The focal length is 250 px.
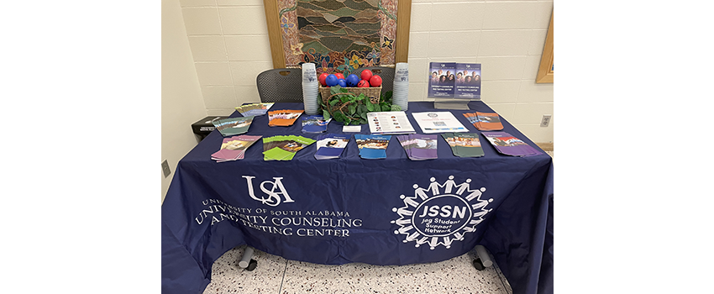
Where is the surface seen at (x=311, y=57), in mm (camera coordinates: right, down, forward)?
(-375, -733, 2061)

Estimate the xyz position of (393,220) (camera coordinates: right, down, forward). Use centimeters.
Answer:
(16, 33, 113)

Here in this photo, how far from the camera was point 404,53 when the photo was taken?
205cm

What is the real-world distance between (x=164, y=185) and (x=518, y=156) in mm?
2178

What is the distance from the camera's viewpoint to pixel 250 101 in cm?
229

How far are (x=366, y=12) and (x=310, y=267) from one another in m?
1.80

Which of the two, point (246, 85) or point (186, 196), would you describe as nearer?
point (186, 196)

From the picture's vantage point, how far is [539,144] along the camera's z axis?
101 inches

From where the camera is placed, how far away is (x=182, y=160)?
39.0 inches

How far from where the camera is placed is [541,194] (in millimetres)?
1021

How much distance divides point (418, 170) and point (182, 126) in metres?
1.91

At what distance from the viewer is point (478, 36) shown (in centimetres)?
204

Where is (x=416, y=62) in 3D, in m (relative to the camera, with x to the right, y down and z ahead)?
(0.50, -0.71, 2.12)

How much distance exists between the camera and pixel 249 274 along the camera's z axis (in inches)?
52.5

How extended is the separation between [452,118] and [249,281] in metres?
1.36

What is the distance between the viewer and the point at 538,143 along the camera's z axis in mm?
2562

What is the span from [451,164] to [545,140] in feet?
7.30

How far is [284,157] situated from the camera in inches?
38.9

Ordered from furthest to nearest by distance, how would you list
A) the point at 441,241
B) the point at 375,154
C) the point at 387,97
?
the point at 387,97 > the point at 441,241 > the point at 375,154

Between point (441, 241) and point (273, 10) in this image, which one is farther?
point (273, 10)

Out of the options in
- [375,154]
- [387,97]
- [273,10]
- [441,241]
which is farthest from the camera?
[273,10]

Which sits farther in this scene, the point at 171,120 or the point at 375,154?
the point at 171,120

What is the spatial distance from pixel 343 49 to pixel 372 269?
5.28ft
